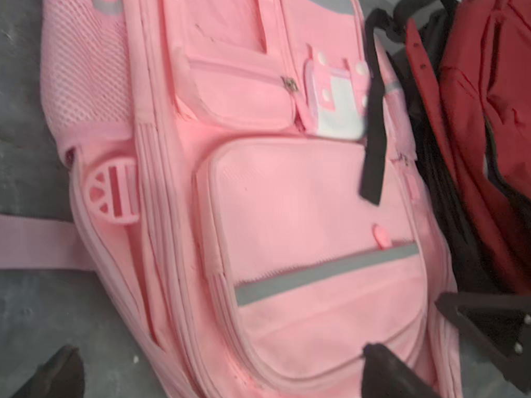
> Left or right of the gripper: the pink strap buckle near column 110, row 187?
left
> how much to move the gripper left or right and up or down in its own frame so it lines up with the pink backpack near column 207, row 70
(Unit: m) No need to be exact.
left by 0.01 / up by 0.04
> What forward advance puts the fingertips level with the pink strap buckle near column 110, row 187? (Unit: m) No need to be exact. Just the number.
0.09
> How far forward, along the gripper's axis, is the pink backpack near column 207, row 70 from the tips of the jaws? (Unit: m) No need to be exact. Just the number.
0.16
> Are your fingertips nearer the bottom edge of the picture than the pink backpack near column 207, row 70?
yes
